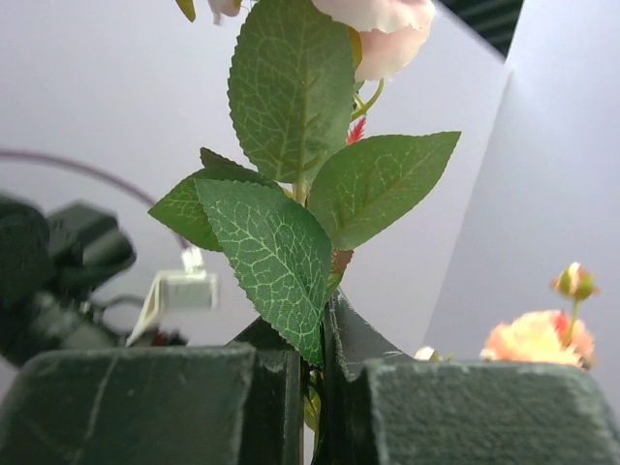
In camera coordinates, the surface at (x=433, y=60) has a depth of 58.4 centimetres.
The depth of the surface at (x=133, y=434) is 3.0 centimetres.
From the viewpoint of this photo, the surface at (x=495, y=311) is 60.3 centimetres away.
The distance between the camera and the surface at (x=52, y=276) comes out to 26.4 centimetres.
